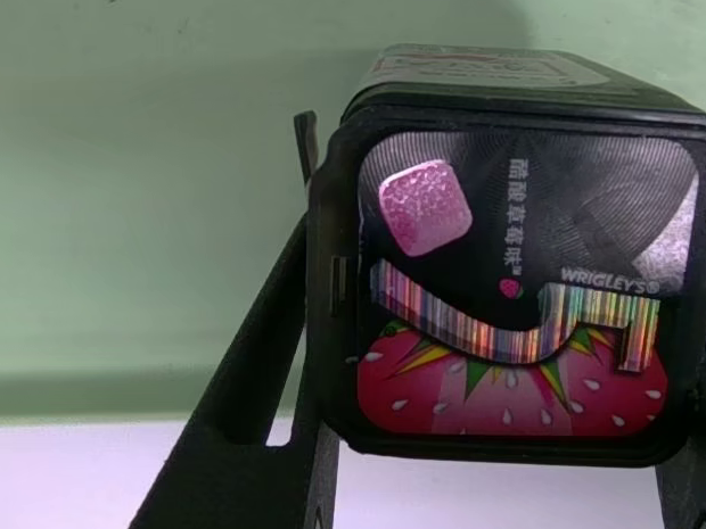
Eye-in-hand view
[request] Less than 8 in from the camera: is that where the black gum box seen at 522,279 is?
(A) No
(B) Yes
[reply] (B) Yes
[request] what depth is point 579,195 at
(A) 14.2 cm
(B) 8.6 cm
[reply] (B) 8.6 cm
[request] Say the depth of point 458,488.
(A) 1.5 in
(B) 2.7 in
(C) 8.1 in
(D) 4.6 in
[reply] (C) 8.1 in
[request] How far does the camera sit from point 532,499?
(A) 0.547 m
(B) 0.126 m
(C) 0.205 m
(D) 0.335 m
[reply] (C) 0.205 m
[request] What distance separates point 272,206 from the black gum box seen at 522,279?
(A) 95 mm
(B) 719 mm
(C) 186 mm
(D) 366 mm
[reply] (A) 95 mm
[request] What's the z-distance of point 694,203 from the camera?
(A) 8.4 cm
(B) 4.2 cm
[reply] (A) 8.4 cm
